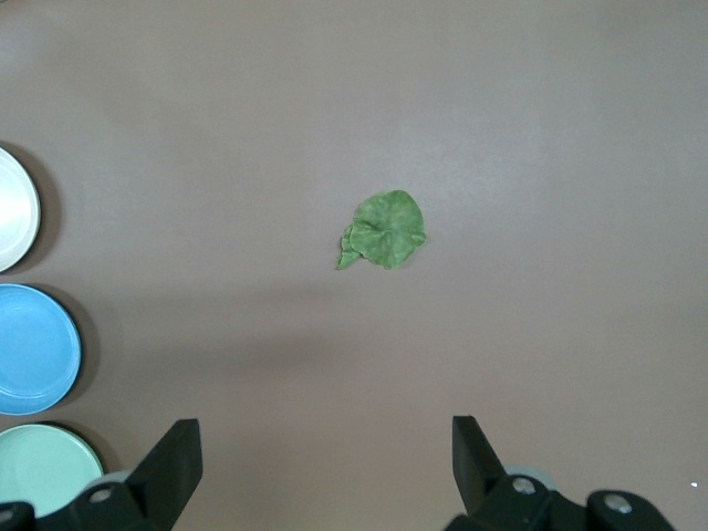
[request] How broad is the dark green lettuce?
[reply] 0.113 m.
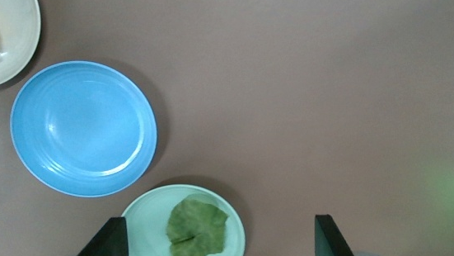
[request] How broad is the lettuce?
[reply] 0.104 m.
